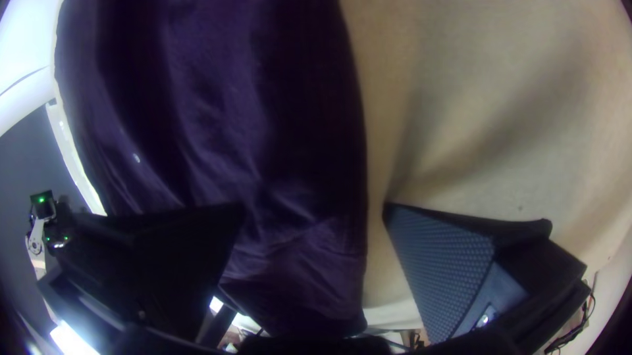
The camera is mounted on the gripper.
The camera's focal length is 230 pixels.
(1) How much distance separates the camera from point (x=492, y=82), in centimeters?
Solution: 7 cm
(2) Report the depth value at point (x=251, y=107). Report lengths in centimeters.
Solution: 9 cm
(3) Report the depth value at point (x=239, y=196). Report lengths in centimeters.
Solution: 12 cm
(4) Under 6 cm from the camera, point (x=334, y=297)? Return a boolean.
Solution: false
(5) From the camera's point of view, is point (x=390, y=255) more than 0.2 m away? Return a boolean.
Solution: false
